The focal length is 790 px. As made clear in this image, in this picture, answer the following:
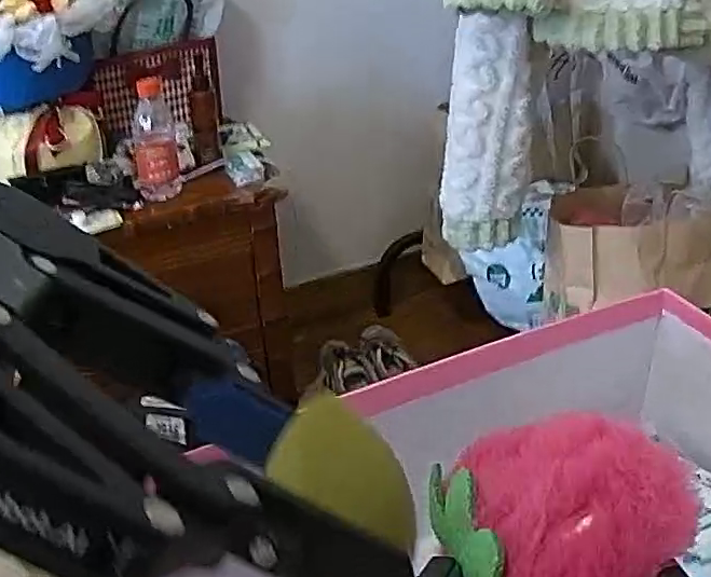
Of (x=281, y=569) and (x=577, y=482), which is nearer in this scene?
(x=577, y=482)

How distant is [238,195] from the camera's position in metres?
1.172

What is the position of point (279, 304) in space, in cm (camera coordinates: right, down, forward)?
(-12.1, 2.4, 129.0)

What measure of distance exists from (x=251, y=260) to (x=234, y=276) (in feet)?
0.117

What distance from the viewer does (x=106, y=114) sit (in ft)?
4.046

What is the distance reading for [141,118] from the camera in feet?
3.733

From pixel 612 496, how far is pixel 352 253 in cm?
162.7

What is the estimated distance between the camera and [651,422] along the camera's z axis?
0.420 m

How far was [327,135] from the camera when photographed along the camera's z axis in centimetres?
160.6

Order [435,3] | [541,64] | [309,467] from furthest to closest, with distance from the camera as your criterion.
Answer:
[435,3], [541,64], [309,467]

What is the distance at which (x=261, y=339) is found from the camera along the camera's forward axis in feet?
4.254

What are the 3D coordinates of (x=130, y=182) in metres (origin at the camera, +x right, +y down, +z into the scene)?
(-0.345, -0.164, 1.186)

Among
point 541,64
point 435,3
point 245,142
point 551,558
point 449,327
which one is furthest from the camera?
point 449,327

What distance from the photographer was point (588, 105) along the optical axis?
1569 millimetres

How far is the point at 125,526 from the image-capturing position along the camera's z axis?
12.9 cm

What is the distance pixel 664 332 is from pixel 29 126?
104.1 cm

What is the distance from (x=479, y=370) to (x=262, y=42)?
1236 mm

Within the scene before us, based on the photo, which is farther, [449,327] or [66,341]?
[449,327]

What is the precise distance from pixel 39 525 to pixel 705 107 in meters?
1.244

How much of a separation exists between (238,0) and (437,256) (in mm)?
644

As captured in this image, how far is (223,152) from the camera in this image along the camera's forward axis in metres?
1.261

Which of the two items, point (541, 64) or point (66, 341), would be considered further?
point (541, 64)

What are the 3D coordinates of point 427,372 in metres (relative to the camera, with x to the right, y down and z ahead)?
(0.031, 0.036, 0.345)
